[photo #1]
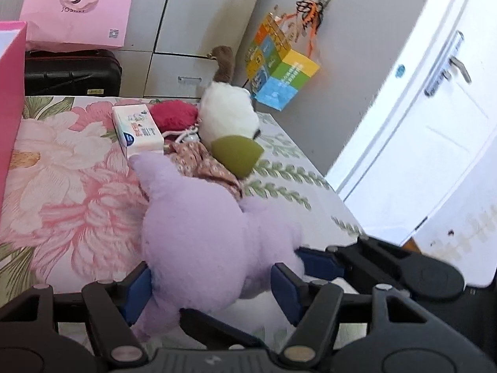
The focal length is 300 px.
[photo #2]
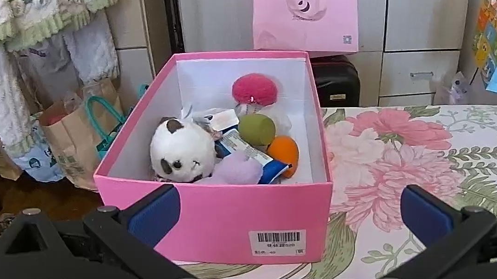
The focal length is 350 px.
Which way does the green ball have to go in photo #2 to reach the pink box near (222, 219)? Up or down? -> down
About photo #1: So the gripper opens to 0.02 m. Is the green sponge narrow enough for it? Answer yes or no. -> No.
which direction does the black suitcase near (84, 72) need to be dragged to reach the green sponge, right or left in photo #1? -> right
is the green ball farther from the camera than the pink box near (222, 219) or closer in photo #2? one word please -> farther
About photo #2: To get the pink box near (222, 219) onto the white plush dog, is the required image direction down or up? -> up
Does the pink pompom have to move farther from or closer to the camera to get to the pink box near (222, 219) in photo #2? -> closer
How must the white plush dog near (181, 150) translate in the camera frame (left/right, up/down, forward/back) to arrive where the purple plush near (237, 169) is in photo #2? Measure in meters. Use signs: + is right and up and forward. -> 0.058, -0.020, 0.010
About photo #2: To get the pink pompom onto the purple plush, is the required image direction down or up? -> down
